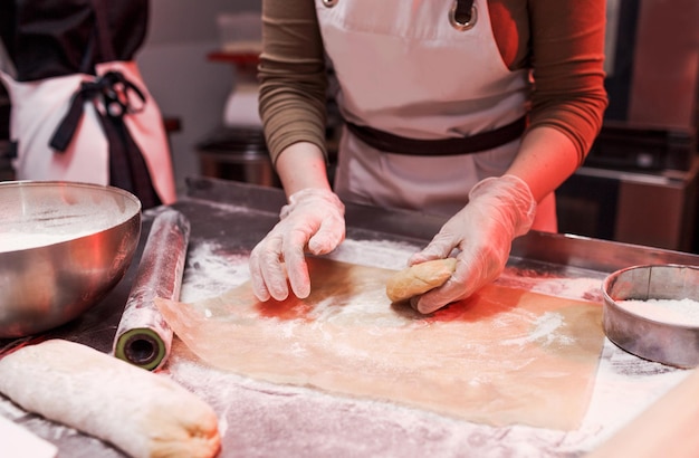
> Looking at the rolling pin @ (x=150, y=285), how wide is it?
0.06 metres
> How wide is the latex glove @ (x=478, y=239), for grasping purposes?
0.09 metres
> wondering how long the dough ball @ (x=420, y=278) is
0.09 metres
